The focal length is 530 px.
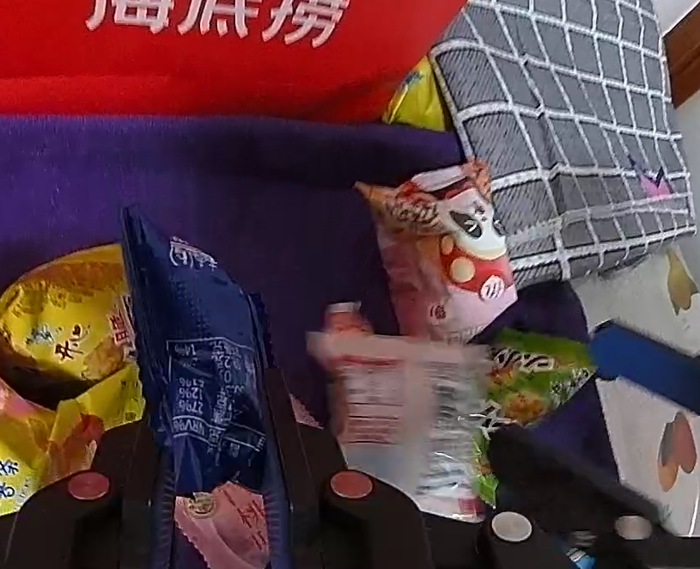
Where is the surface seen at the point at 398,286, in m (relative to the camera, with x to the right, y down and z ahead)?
(0.022, 0.001, 0.240)

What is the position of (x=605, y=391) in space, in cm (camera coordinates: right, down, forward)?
(17.4, 7.1, 32.0)

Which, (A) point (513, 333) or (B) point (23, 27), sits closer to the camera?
(B) point (23, 27)

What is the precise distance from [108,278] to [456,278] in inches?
5.29

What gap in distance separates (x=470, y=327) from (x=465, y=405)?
0.114 feet

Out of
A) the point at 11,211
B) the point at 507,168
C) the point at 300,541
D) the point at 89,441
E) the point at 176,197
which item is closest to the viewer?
the point at 300,541

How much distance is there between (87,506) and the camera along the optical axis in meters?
0.068

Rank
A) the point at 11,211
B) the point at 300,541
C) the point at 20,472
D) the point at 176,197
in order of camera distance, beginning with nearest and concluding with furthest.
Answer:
the point at 300,541
the point at 20,472
the point at 11,211
the point at 176,197

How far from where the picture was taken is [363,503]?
0.257 ft

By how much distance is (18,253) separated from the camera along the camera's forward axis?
0.572 feet

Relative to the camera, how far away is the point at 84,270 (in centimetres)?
14.7

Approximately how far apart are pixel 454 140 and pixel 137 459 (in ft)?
0.773

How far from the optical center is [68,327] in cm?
13.2

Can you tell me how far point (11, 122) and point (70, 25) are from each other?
0.156 feet

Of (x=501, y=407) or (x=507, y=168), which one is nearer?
(x=501, y=407)

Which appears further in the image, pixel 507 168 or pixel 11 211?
pixel 507 168

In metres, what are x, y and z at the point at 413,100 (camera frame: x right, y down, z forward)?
(0.038, -0.099, 0.278)

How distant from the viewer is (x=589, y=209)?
29.0 centimetres

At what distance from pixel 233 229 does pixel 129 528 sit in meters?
0.168

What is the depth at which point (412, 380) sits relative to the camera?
0.193m

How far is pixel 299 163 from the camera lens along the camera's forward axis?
238mm

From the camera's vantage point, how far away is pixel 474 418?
204 millimetres

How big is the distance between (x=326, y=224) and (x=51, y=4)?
155mm
